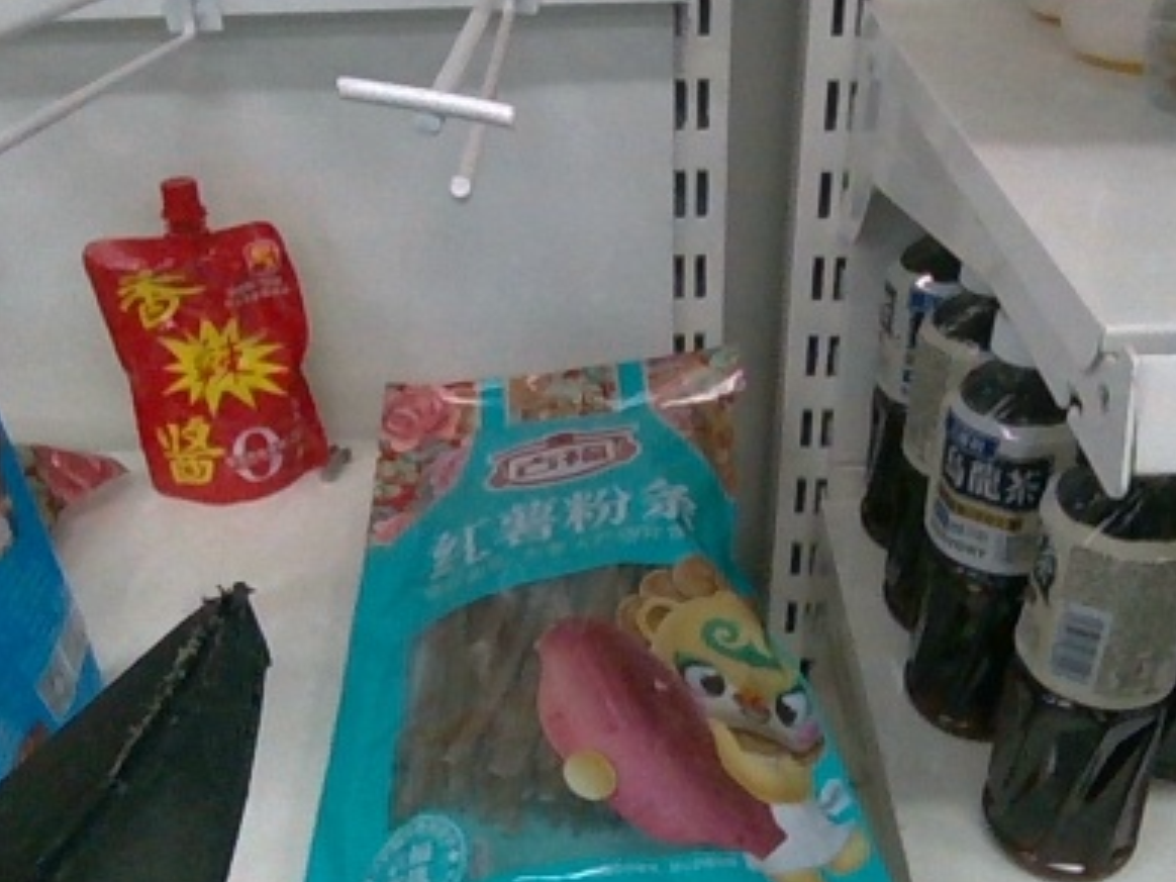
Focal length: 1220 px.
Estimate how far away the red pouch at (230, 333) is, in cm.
60.0
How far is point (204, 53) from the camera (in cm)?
59.0
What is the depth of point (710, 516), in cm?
57.2
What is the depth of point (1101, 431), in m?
0.30
